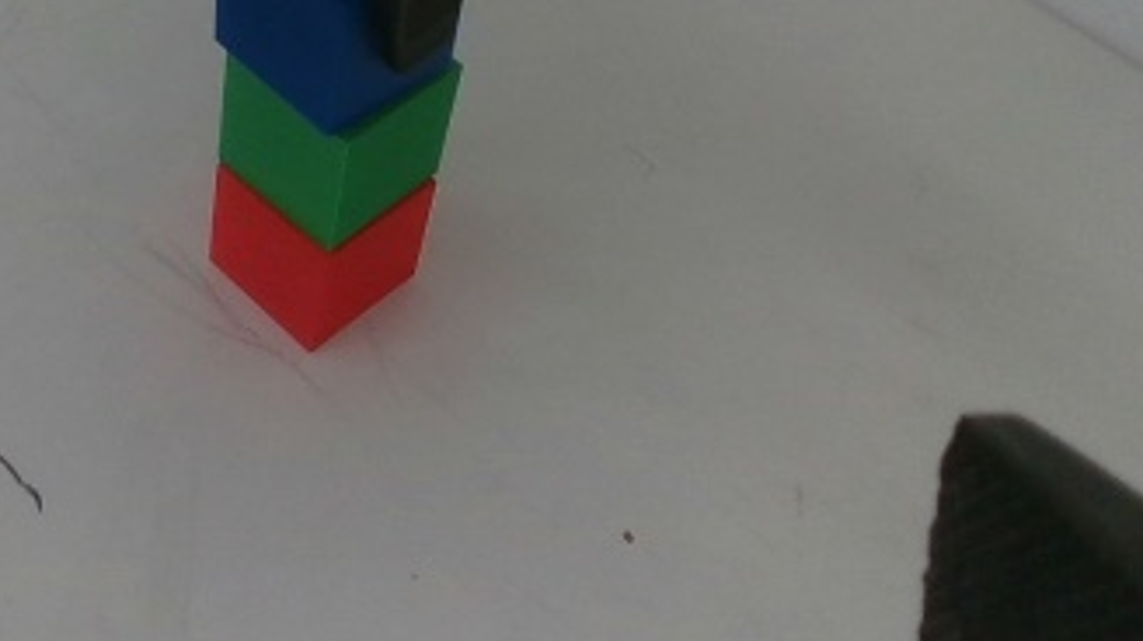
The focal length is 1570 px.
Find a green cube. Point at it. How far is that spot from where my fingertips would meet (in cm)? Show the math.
Where the fingertips would meet: at (453, 530), depth ≈ 11.9 cm
Green cube: at (329, 179), depth ≈ 45.1 cm
Ahead = object depth - fingertip depth = 45.1 - 11.9 = 33.2 cm
Right of the fingertips ≈ -1.5 cm
Down from the fingertips ≈ -1.1 cm
Total distance = √(ahead² + right² + down²) = √(33.2² + (-1.5)² + (-1.1)²) = 33.3 cm
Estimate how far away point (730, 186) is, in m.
0.58
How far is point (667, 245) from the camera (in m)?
0.56
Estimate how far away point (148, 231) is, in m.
0.53
